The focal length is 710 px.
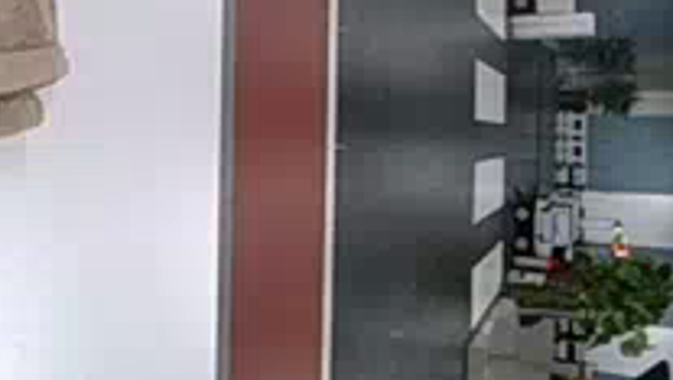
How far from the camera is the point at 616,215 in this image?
13.082 m

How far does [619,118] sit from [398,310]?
9855 mm

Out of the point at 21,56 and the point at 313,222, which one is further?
the point at 313,222

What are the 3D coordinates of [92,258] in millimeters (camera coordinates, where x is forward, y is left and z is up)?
(373, 132, -37)

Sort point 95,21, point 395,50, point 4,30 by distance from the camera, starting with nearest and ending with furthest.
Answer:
1. point 4,30
2. point 95,21
3. point 395,50

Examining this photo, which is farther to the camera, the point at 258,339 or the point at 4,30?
the point at 258,339

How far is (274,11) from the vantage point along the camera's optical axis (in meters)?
2.657

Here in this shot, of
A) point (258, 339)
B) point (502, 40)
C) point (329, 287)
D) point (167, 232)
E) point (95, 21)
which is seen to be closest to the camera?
point (95, 21)

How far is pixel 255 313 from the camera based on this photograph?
8.719 feet

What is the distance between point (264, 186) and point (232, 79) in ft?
1.570

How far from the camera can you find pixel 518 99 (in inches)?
358.56

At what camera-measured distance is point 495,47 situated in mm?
7444

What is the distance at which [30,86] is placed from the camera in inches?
11.98

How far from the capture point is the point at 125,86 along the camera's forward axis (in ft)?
1.268

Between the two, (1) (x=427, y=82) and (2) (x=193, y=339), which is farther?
(1) (x=427, y=82)

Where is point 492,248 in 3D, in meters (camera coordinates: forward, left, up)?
(7.563, -1.535, -0.568)

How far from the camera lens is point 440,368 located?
5.431m

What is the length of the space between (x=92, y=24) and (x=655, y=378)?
20.917 feet

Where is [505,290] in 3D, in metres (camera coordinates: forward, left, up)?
(8.171, -1.782, -1.065)

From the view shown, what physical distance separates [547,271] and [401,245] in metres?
5.098

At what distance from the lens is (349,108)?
3.444 metres

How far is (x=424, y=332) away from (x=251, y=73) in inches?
113.79

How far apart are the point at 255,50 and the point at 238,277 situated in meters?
0.817
